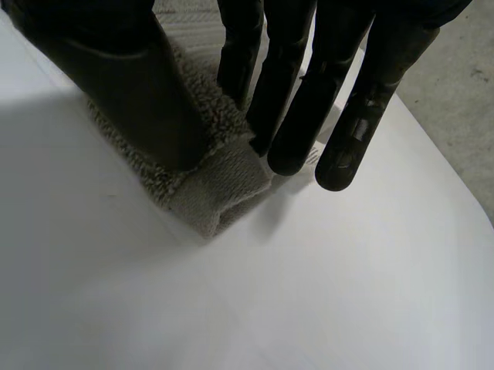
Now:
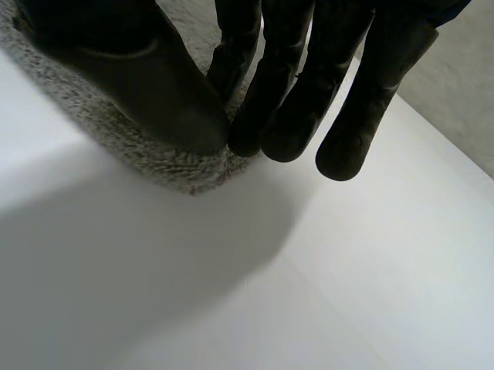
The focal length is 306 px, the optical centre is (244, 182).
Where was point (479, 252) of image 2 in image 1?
[397, 213]
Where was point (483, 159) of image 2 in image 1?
[433, 128]
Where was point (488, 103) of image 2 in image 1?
[448, 69]
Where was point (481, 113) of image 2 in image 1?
[439, 79]
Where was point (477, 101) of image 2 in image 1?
[438, 66]
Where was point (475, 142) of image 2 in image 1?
[429, 110]
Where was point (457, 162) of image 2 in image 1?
[406, 126]
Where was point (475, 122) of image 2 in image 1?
[433, 88]
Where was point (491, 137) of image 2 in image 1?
[444, 106]
